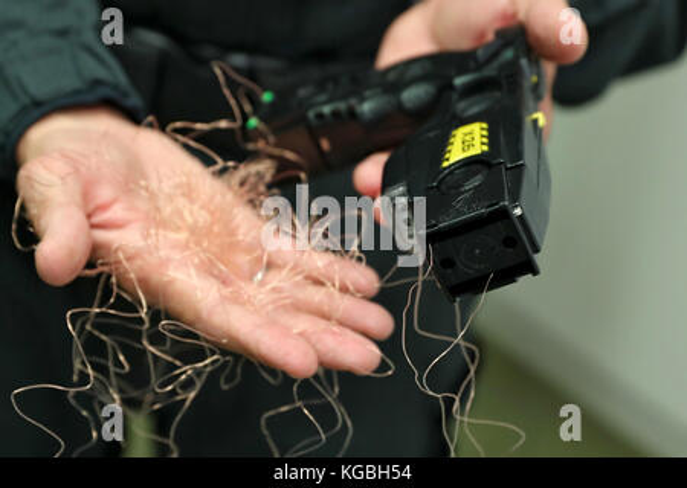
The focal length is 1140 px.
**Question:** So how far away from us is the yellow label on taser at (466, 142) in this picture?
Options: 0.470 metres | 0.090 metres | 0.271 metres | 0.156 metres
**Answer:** 0.470 metres

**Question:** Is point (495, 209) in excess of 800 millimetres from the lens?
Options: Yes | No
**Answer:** No

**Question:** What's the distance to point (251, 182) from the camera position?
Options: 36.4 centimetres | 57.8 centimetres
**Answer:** 57.8 centimetres

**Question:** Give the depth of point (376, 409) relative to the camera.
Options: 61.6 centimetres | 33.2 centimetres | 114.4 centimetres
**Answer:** 61.6 centimetres

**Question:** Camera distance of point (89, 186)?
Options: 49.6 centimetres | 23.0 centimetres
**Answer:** 49.6 centimetres

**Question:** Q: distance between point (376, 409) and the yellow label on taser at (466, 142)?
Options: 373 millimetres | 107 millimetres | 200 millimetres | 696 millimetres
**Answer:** 200 millimetres

